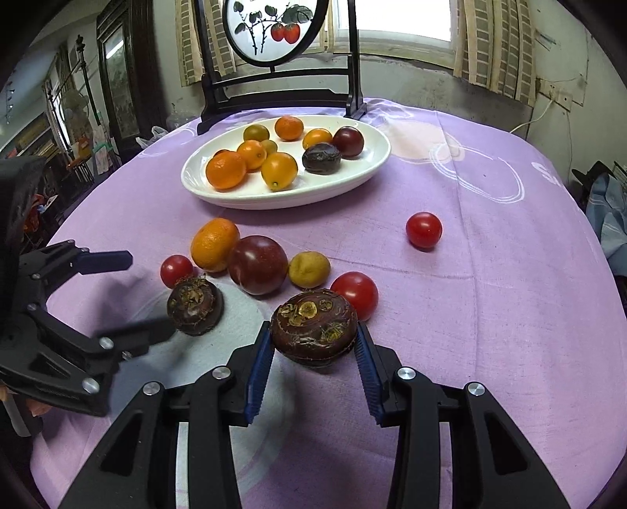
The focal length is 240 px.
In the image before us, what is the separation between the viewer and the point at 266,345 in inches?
3.91

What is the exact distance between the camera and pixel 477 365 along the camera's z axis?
11.9 cm

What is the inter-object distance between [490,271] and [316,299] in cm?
15.1

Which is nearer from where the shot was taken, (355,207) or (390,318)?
(390,318)

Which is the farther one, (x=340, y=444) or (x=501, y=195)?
(x=501, y=195)

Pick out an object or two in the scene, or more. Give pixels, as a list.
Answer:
- dark brown water chestnut (314,333)

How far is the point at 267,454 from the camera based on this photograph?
100 mm

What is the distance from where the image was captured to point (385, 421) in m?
0.063

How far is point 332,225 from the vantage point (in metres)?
0.209

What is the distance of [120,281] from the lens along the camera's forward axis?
0.186m

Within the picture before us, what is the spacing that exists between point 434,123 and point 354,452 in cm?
48.2

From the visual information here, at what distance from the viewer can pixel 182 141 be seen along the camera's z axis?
42.1cm

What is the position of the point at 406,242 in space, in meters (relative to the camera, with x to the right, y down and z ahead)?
(0.077, -0.020, 0.190)

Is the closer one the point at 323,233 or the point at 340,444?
the point at 340,444

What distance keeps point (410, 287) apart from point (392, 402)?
11.1 cm

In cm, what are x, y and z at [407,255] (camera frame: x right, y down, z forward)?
(7.4, -1.0, 18.3)

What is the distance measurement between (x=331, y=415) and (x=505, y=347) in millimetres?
125

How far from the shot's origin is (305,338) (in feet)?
0.340
